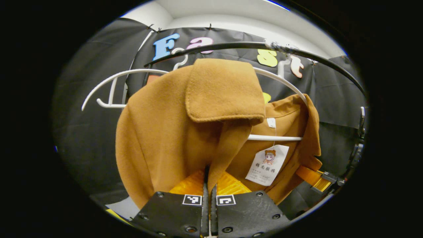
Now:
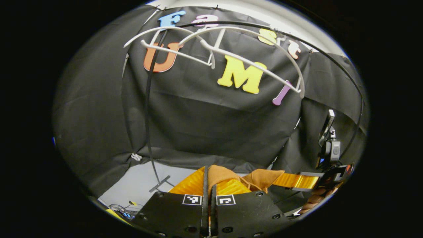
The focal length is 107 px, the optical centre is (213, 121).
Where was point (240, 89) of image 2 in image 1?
hidden
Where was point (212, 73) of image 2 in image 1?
hidden
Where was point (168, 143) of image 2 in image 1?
hidden
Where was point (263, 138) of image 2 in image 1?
hidden
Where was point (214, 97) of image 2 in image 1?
hidden
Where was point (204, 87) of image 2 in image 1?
hidden
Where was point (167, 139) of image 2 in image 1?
hidden
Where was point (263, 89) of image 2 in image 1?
hidden
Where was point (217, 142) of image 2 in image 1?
hidden
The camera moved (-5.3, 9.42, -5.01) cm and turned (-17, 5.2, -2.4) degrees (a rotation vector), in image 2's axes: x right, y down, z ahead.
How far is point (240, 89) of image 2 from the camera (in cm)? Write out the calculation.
Same point in image 1: hidden, so can't triangulate
Depth ≈ 73.4 cm
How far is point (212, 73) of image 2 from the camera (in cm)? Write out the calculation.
Same point in image 1: hidden, so can't triangulate
Depth ≈ 67.4 cm
